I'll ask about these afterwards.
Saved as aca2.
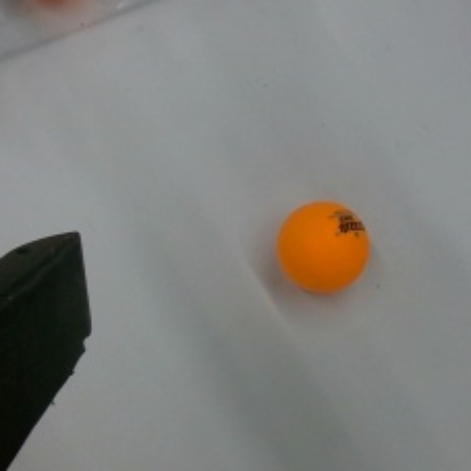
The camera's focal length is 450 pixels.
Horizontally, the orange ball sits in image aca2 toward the right.
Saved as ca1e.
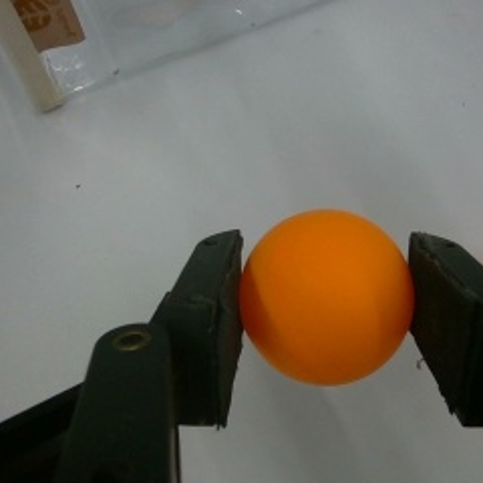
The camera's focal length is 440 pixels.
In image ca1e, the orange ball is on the right.
